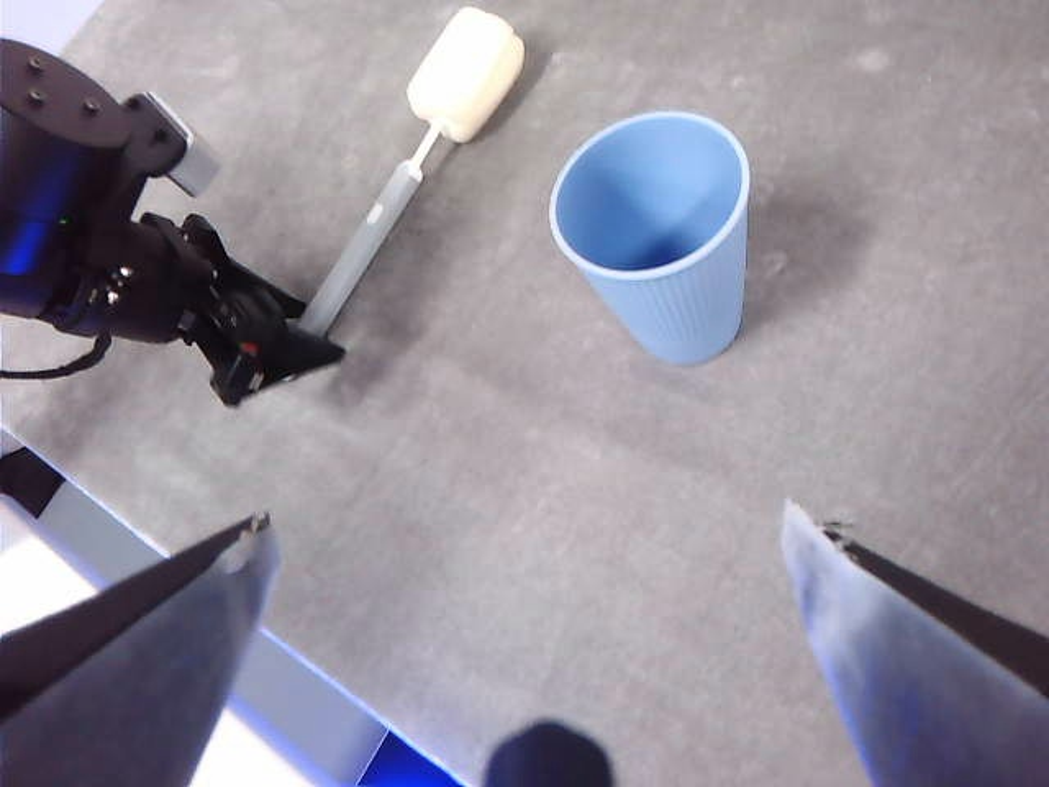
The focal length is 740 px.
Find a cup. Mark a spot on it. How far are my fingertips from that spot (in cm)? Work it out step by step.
Where the fingertips would meet: pixel (536, 533), depth ≈ 13.4 cm
Cup: pixel (649, 197), depth ≈ 34.3 cm
Forward = object depth − fingertip depth = 34.3 − 13.4 = 20.9 cm
Right of the fingertips ≈ 5.2 cm
Down from the fingertips ≈ -11.6 cm
Total distance = √(forward² + right² + down²) = √(20.9² + 5.2² + (-11.6)²) = 24.5 cm
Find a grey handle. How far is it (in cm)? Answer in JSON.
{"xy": [405, 179], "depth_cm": 48.2}
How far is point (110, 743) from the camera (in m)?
0.084
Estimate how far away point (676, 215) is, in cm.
35.0
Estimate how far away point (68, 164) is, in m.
0.295
